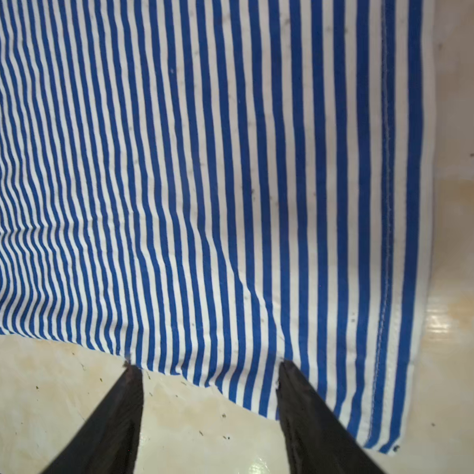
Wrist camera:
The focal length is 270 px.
Question: Could you tell me how far to the left or right the striped cloth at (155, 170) is from the fingers? Give it in centimetres.
Answer: left: 3.1

Question: up or down, gripper frame, gripper line to the striped cloth, how far
Give it in centimetres.
Answer: up: 4.4

Question: Along the approach axis only, how far from the fingertips to the striped cloth? Give it in centimetres. Digits only.
Answer: 9.5

